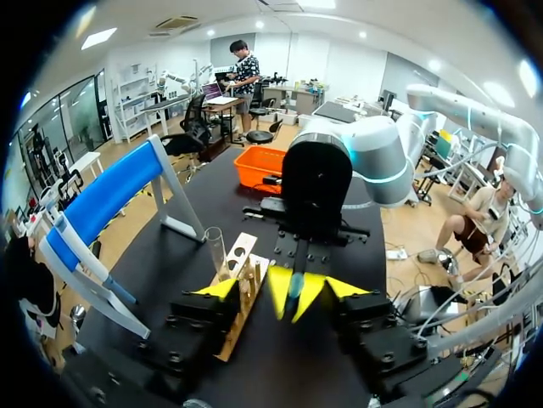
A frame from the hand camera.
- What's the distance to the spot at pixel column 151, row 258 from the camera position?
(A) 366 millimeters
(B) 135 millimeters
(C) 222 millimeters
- (A) 366 millimeters
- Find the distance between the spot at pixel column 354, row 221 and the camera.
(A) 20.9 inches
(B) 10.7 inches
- (A) 20.9 inches
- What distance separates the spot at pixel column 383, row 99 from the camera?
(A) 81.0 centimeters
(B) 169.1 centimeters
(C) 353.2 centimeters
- (C) 353.2 centimeters
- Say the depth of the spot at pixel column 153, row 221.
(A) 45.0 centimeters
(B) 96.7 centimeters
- (A) 45.0 centimeters
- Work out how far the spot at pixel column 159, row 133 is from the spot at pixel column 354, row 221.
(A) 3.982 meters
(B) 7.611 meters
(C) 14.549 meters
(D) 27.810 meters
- (A) 3.982 meters
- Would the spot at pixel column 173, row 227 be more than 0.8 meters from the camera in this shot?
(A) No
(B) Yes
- (A) No
